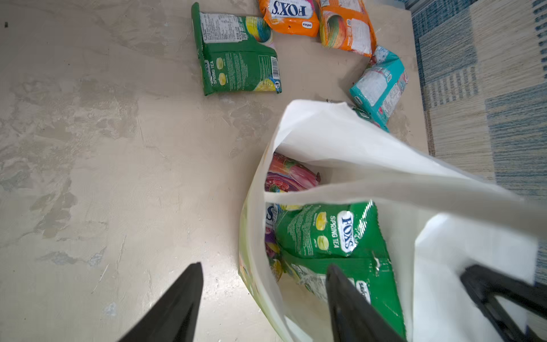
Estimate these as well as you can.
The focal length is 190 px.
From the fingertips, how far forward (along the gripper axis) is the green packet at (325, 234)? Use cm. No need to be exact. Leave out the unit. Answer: 8
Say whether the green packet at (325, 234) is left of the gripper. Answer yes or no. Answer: No.
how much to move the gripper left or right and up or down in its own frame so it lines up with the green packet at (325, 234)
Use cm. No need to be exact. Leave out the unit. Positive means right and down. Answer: 6, 5
